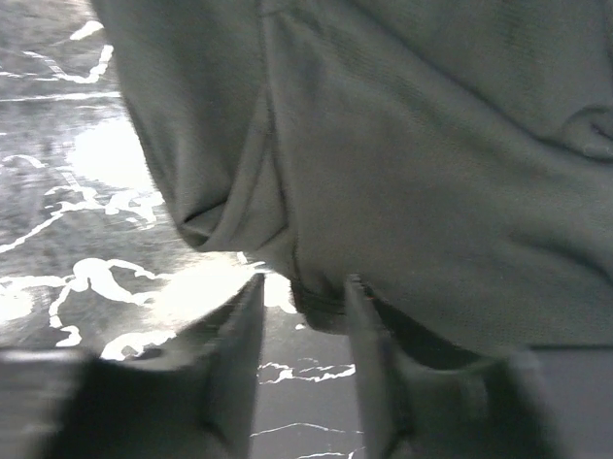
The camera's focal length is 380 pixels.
am i right that the surface at (376,345) is further from camera than the surface at (9,268)
Reply YES or NO. NO
I need to know which is nearer the camera, the surface at (185,85) or the surface at (582,335). surface at (185,85)
is the surface at (109,198) further away than 7 centimetres from cam
Reply YES or NO. YES
What's the distance to the surface at (31,119) from the camera position (centimeters)? Roughly is fine. 15
How far off is the surface at (127,330) from whoever took this picture (centimeters)? Roughly is fine. 18
How long would a straight line from the surface at (9,268) to the surface at (582,335) be (centimeters)? Roughly is fine. 26
What's the length of the vector from the surface at (109,198) to the surface at (31,119) (centimeters)? Roughly is fine. 4
How much distance lies between the surface at (127,330) and the surface at (185,85), point to point (centimeters)? Roughly is fine. 12
